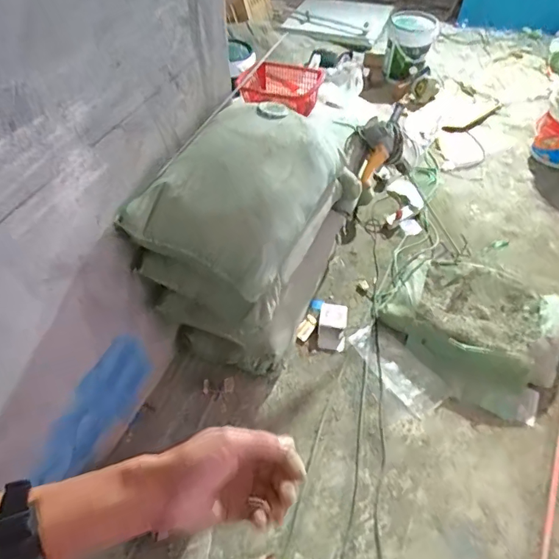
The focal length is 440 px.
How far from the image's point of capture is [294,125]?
4.142 feet

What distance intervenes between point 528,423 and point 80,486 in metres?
1.644

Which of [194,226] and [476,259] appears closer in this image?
[194,226]

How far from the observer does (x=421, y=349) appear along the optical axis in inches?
67.27

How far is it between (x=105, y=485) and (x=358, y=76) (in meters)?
1.911

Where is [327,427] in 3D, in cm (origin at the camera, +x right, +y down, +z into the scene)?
(16.8, 52.0, 155.2)

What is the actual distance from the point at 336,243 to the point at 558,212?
4.400 ft

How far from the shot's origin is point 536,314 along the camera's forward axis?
1.729 m

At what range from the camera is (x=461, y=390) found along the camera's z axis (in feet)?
5.279

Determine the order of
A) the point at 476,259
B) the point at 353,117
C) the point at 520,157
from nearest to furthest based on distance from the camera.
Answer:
1. the point at 353,117
2. the point at 476,259
3. the point at 520,157

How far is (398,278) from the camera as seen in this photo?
1.915 metres

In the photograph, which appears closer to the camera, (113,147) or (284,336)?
(113,147)

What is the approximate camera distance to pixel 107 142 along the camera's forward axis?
37.92 inches

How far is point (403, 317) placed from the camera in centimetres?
174.3

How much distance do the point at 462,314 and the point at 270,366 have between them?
85.0cm

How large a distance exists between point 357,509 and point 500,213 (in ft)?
5.391

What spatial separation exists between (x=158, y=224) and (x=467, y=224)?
1.668 m

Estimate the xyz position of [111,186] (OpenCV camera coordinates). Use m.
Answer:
(-0.397, -0.221, 1.009)

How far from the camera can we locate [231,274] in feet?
3.597

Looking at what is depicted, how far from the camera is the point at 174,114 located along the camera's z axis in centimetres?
117.4

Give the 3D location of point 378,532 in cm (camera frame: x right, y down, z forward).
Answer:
(30.4, 77.9, 136.7)

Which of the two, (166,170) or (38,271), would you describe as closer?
(38,271)

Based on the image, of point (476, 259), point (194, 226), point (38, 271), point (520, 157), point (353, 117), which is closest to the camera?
point (38, 271)
